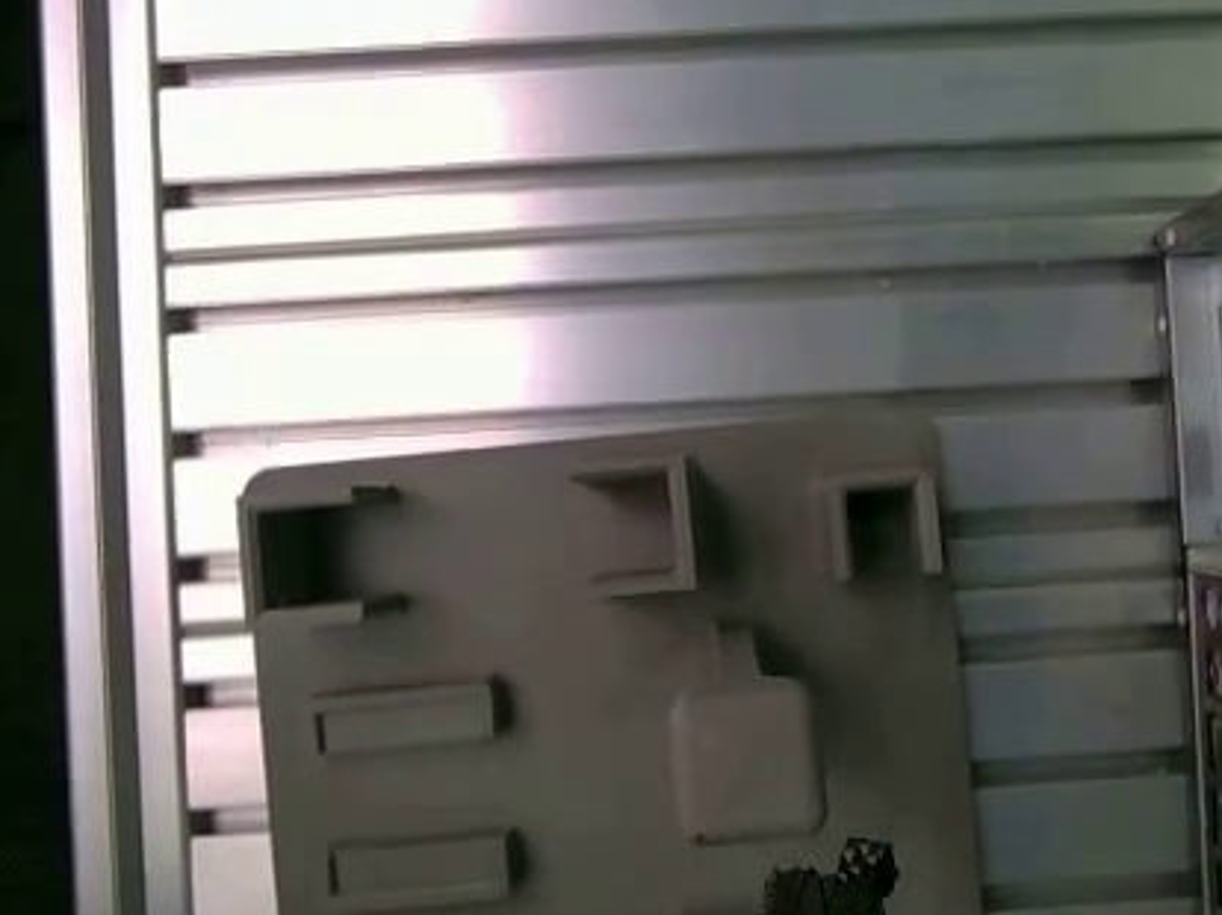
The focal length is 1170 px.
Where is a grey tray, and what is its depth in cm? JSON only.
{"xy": [547, 627], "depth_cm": 36.3}
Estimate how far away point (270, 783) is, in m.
0.359
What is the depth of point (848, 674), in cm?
36.6
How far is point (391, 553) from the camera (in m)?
0.363
